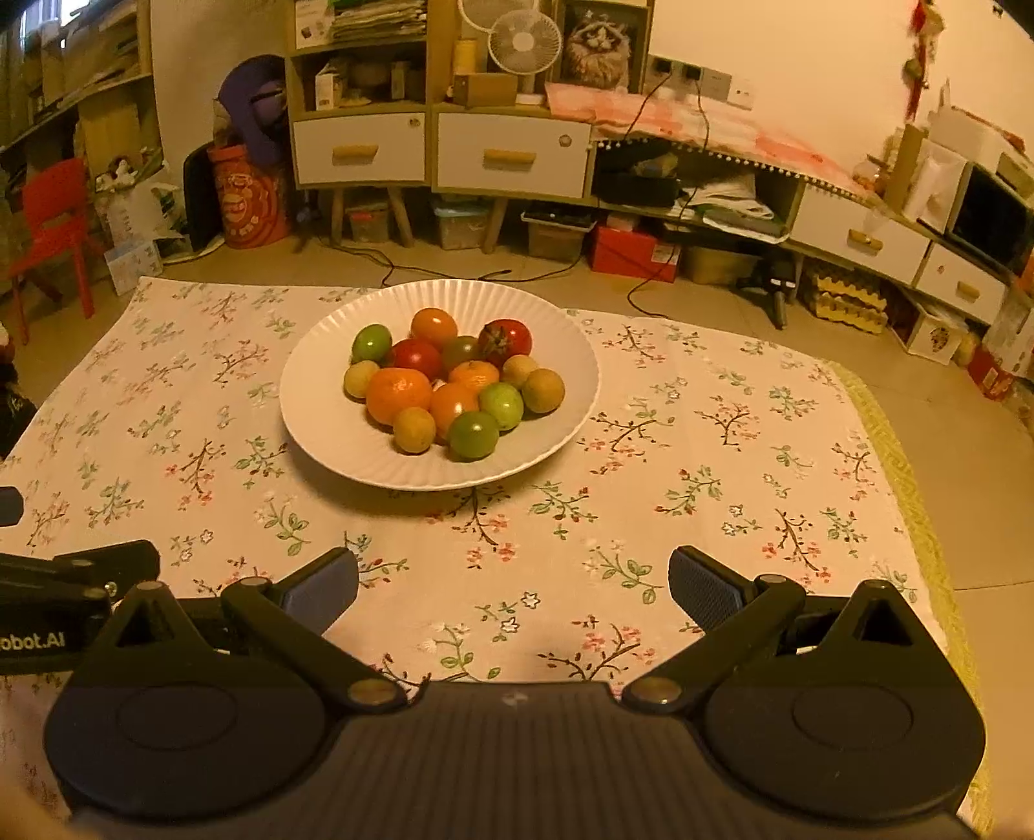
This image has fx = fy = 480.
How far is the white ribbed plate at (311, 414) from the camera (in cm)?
31.0
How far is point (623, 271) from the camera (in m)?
1.195
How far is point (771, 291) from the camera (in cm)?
111.0
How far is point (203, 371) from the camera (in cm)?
34.9
